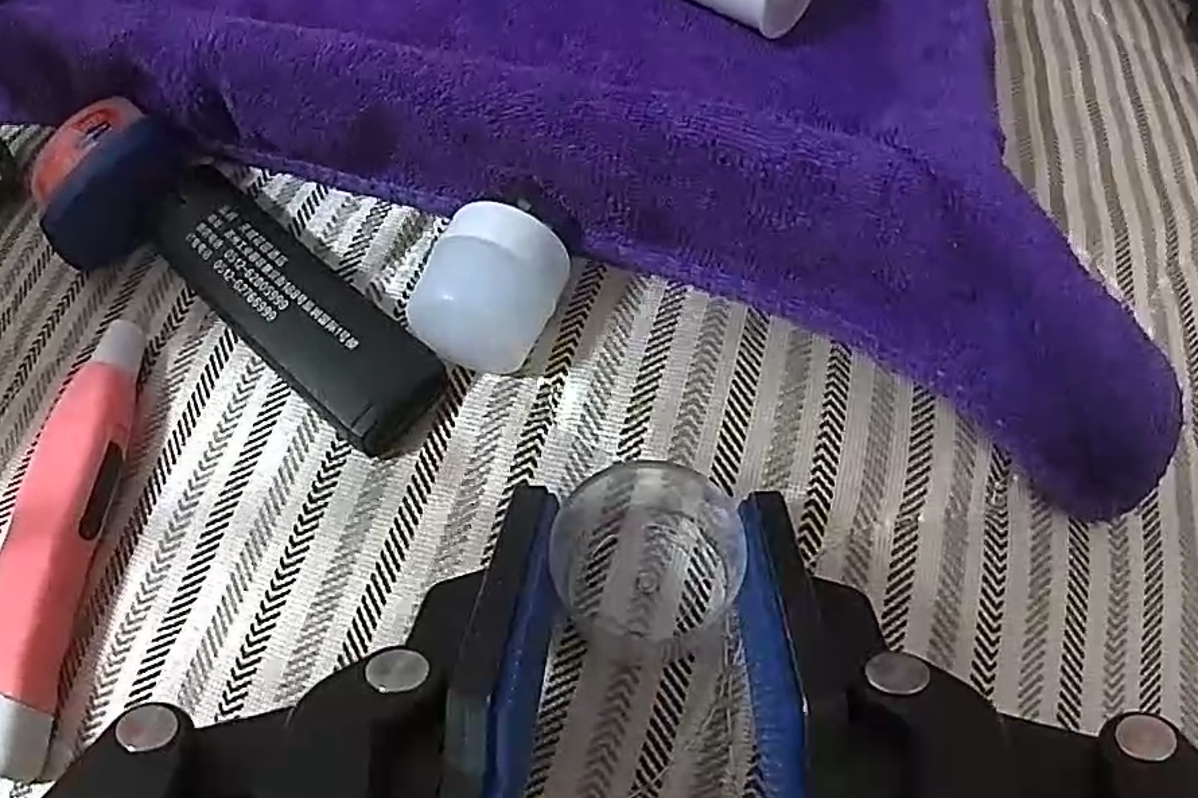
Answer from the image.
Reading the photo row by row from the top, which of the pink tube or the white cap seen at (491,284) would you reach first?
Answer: The white cap
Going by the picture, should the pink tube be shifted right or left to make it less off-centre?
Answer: Right
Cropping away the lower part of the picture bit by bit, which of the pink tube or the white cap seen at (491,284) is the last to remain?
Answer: The white cap
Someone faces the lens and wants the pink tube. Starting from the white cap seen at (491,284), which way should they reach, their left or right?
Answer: Right
